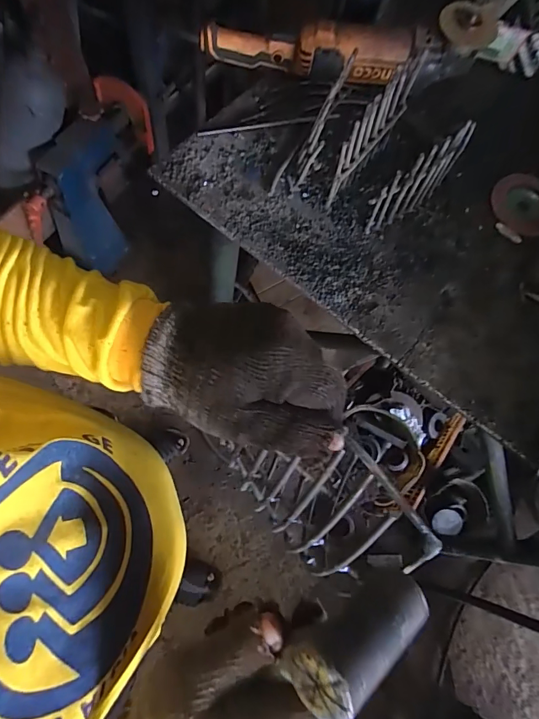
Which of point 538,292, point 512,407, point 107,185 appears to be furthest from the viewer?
point 107,185

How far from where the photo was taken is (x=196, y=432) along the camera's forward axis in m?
1.283

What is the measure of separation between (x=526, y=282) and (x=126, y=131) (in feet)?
3.751

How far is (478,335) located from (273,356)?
14.69 inches

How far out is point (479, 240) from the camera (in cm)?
56.3

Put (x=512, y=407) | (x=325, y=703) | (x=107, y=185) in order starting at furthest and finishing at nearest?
(x=107, y=185), (x=512, y=407), (x=325, y=703)

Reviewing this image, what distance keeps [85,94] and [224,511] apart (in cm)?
128.0

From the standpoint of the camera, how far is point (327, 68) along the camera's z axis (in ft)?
1.915

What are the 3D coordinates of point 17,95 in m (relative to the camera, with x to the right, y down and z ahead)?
(-0.655, -0.681, 1.049)

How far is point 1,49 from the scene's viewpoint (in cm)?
106.8

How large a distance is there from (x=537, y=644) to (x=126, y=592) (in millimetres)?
1407

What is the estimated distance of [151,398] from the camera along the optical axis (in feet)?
0.825

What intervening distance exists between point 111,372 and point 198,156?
384mm

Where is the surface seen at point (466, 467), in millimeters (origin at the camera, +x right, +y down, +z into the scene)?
(585, 326, 1261)

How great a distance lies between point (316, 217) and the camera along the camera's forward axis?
53.6cm

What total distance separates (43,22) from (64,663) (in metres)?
1.308

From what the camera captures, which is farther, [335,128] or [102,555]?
[335,128]

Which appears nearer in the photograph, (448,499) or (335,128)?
(335,128)

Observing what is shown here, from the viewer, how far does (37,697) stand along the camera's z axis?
0.631ft

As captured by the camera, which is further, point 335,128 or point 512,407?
point 335,128

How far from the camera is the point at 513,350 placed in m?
0.504

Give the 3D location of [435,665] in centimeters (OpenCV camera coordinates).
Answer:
(46.2, 86.1, 115.2)

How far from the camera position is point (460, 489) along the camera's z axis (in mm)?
1183
